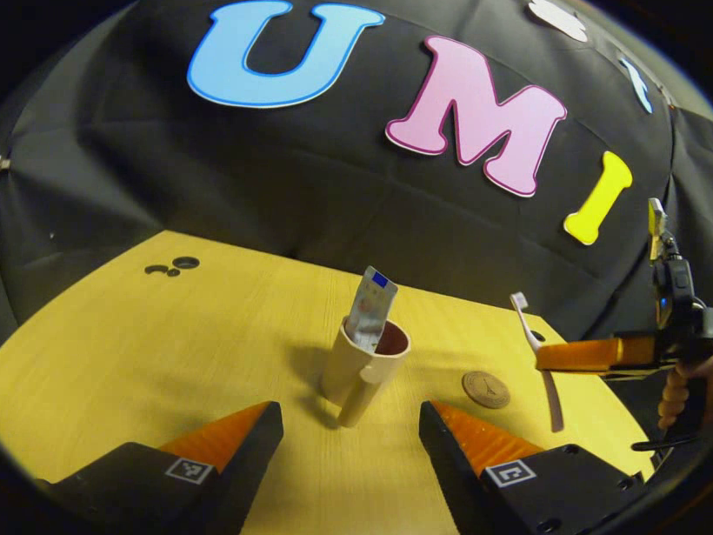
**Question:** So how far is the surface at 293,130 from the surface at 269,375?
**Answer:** 42.7 cm

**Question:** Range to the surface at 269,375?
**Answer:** 26.4 cm

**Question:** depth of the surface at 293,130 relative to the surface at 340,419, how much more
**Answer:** 21.0 cm

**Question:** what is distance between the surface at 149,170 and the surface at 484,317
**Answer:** 80.7 cm

